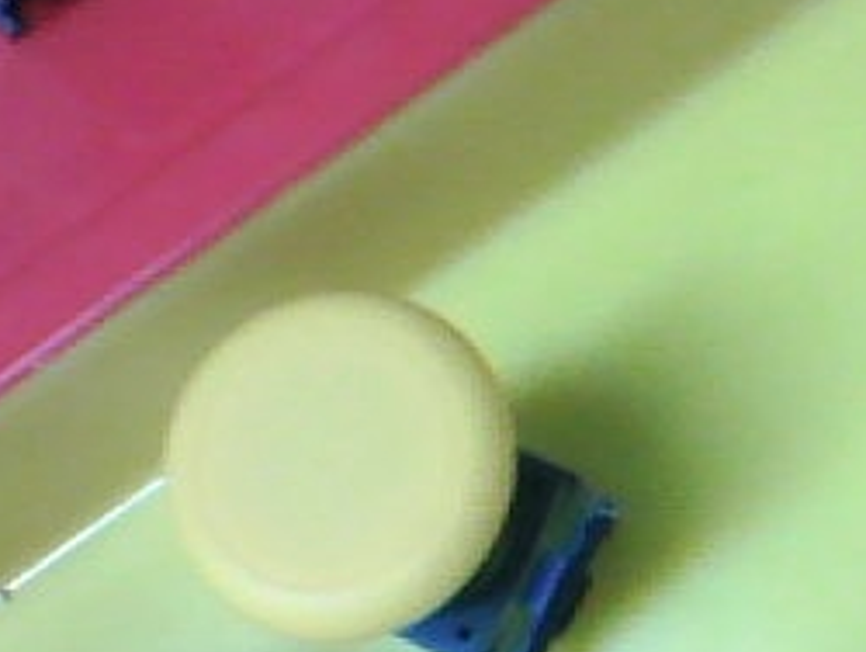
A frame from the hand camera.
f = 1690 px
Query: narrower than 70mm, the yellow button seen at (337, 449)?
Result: Yes
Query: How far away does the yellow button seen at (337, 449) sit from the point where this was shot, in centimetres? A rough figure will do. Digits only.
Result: 18
